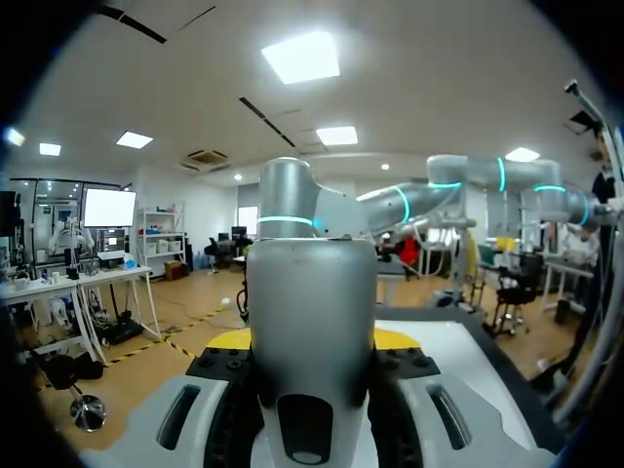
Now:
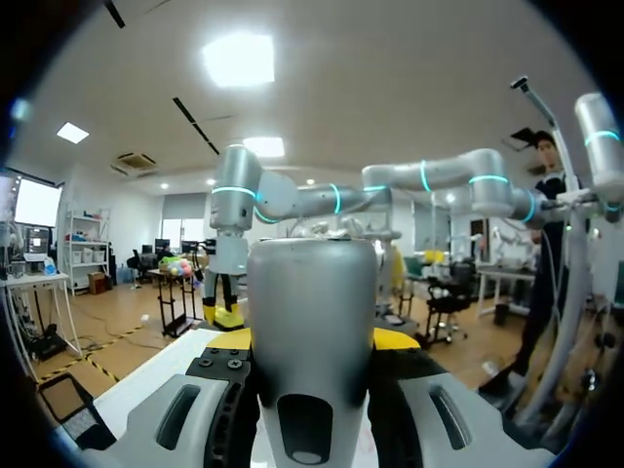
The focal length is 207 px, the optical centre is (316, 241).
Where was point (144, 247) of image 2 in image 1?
[220, 235]
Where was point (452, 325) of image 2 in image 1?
[517, 317]
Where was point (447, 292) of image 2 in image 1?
[515, 283]
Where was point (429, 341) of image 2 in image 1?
[494, 332]
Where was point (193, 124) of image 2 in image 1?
[263, 119]
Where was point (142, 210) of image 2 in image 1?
[217, 201]
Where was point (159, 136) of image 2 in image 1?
[229, 133]
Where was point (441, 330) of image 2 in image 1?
[506, 321]
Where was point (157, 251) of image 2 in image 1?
[234, 237]
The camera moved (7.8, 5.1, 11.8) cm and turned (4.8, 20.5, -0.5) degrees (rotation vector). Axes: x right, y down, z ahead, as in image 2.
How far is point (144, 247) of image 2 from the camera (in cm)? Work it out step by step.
In image 1: (220, 235)
Lens distortion: too large to triangulate
Depth ≈ 395.3 cm
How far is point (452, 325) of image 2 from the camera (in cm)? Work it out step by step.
In image 1: (517, 317)
Lens distortion: too large to triangulate
Depth ≈ 211.8 cm
